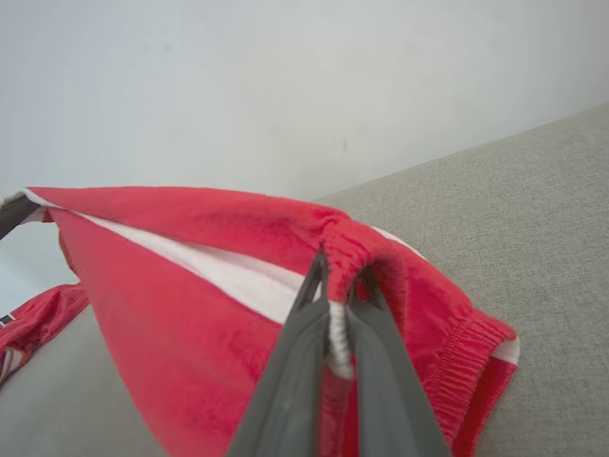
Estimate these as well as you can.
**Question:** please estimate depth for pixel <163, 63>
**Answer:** 0.573 m.

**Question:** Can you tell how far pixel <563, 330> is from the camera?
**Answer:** 0.146 m.

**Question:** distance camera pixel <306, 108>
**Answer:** 0.541 m.

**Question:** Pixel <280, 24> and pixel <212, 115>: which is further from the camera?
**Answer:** Pixel <212, 115>.

